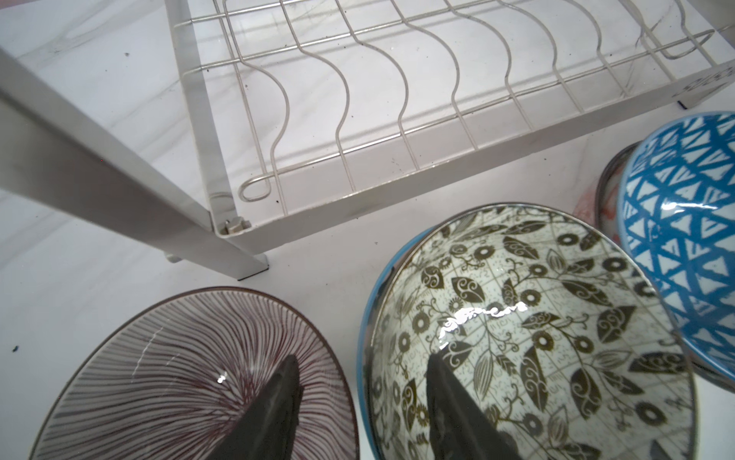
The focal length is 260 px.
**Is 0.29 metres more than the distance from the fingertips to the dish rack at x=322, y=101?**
yep

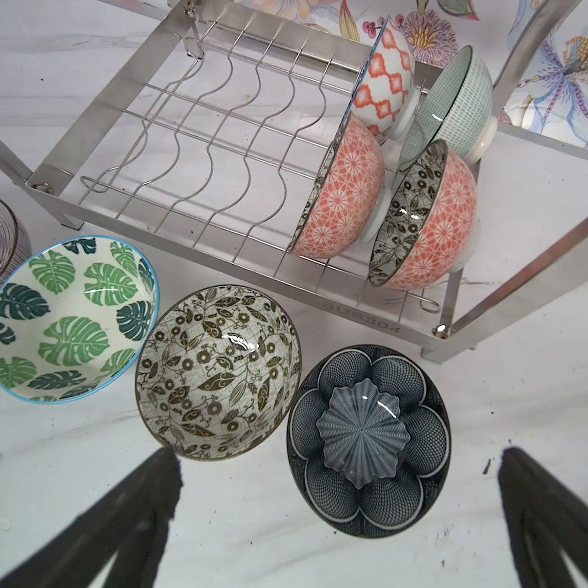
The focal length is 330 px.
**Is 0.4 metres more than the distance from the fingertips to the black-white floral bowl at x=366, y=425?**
yep

